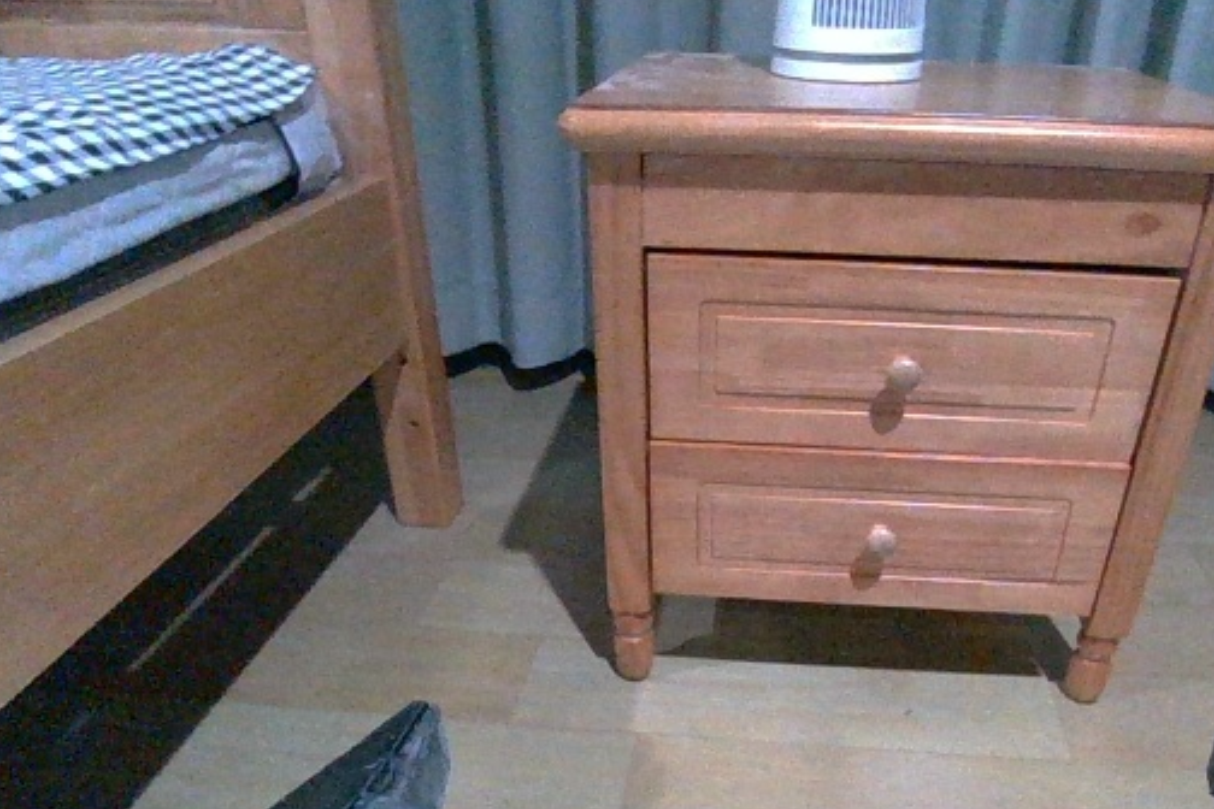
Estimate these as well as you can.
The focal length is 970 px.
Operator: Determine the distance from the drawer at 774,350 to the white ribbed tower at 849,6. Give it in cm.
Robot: 27.0 centimetres
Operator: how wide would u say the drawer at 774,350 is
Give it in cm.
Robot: 13.6 centimetres
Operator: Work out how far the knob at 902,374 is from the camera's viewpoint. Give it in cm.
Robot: 68.5 centimetres
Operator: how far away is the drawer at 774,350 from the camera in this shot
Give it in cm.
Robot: 68.7 centimetres
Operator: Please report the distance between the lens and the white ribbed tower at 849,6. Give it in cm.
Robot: 71.2 centimetres
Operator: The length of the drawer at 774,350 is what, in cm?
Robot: 35.7 centimetres
